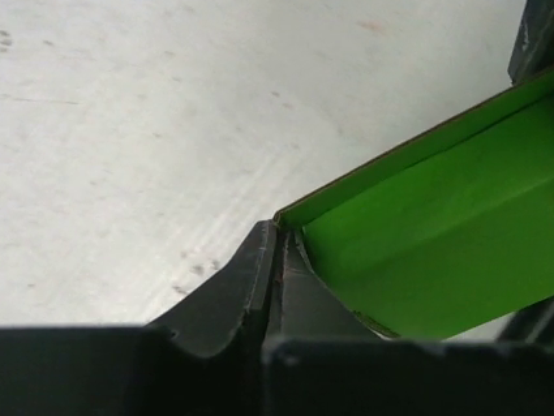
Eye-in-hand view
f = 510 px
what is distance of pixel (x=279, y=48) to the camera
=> 23.5 centimetres
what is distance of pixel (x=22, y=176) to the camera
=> 24.1 centimetres
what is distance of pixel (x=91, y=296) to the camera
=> 23.3 centimetres
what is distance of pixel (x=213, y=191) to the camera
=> 23.2 centimetres
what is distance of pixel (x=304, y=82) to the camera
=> 23.3 centimetres
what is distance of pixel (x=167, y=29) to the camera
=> 24.1 centimetres
